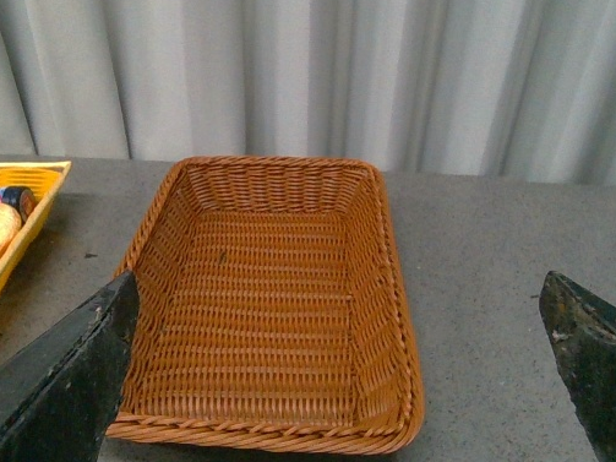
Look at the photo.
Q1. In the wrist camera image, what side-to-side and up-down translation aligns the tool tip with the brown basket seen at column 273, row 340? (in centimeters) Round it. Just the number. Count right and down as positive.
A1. -2, +27

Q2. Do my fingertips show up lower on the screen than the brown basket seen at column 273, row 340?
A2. no

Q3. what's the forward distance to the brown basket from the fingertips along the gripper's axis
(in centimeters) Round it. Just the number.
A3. 22

